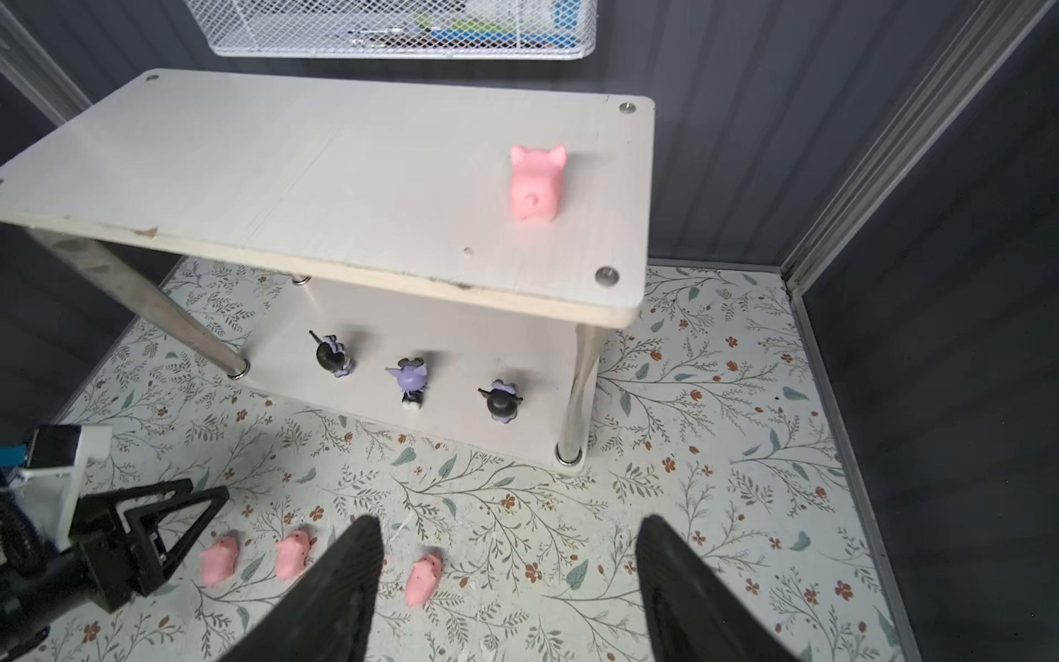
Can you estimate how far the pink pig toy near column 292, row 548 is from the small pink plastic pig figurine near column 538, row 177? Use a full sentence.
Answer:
The small pink plastic pig figurine near column 538, row 177 and the pink pig toy near column 292, row 548 are 47.2 cm apart.
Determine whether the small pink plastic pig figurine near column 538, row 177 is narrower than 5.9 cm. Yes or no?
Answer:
Yes
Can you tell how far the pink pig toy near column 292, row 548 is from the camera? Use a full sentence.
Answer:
From the lens, the pink pig toy near column 292, row 548 is about 42.9 cm away.
